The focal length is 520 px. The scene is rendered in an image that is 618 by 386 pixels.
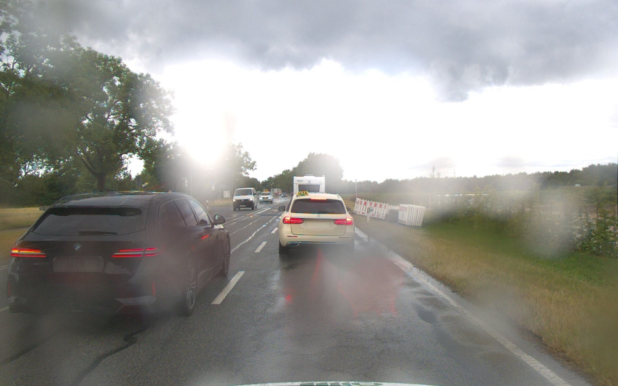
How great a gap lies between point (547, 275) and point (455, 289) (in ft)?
12.5

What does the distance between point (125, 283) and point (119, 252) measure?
0.95 ft

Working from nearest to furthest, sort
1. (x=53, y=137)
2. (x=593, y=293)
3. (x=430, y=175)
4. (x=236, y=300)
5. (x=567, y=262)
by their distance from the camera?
(x=236, y=300) → (x=593, y=293) → (x=567, y=262) → (x=53, y=137) → (x=430, y=175)

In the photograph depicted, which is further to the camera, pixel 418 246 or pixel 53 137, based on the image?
pixel 53 137

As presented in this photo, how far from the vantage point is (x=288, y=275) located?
9.64 meters

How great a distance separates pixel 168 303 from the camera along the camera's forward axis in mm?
4953

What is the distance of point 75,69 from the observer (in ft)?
100

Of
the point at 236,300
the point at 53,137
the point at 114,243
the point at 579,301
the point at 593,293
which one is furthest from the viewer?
the point at 53,137

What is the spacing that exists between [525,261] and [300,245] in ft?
18.1

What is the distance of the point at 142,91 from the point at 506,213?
102 ft

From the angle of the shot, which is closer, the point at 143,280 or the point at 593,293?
the point at 143,280

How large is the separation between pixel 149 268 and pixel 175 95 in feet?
130

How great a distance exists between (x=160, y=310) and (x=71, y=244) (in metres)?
1.01

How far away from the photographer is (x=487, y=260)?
42.1 ft

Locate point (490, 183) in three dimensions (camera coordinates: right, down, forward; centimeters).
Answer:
(721, -25, 2123)

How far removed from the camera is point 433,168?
41.0 metres

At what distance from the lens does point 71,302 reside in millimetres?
4749

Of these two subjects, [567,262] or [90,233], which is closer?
[90,233]

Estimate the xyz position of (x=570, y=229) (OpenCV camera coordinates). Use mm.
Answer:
(7320, 1088, 14823)

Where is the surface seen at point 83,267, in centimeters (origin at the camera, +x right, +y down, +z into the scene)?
(-218, 70, 491)

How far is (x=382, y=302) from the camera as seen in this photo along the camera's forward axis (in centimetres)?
725

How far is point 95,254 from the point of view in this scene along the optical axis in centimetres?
480

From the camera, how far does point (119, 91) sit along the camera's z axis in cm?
3877
